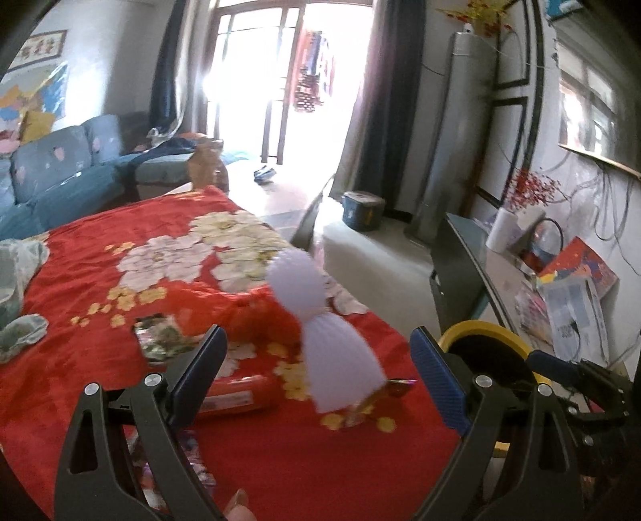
Determine whether pixel (346, 204) or pixel (260, 437) is closer to the camera.
Answer:
Pixel (260, 437).
What depth would a depth sensor at the camera report for pixel (348, 77)? [m]
Answer:
2.14 metres.
Please determine how far apart pixel (357, 273) and pixel (260, 437) are. [m]
Answer:
1.30 metres.
how far between pixel (480, 81) and pixel (506, 369)
[m]
Answer:
1.93 metres.
